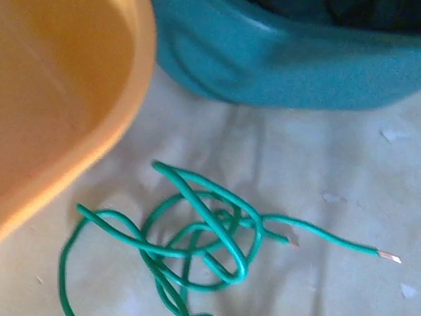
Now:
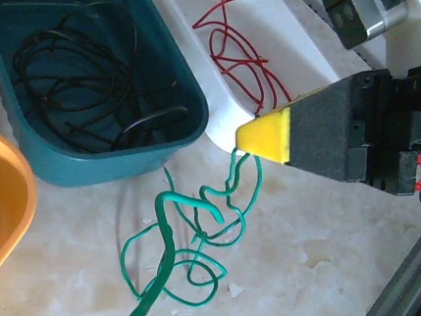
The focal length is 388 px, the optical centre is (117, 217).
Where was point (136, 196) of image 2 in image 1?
[328, 149]
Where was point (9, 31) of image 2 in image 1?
out of view
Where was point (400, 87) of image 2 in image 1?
moved
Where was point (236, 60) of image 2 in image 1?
out of view
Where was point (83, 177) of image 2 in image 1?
[252, 81]
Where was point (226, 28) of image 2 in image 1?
out of view
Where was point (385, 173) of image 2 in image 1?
moved
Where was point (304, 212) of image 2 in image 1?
out of view
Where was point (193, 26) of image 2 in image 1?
out of view
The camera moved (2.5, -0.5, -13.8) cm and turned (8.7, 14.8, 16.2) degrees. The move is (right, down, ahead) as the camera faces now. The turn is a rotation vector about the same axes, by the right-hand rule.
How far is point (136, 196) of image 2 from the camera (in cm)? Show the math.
In image 1: (328, 149)
Lens distortion: small
Without the rotation = (328, 149) rotated by (-8.7, -14.8, -16.2) degrees = (194, 175)
Shift in x = 194 − 136 = 58 px
Pixels from centre = 194 − 117 = 77 px
Depth = (focal length × move right − pixels from centre × move ahead) ÷ shift = (388 × 2.5 − 77 × (-13.8)) ÷ 58 = (970 − (-1062.6)) ÷ 58 = 2032.6 ÷ 58 = 35.0 cm
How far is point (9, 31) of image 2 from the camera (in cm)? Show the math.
In image 1: out of view, so can't triangulate
Depth ≈ 37.5 cm
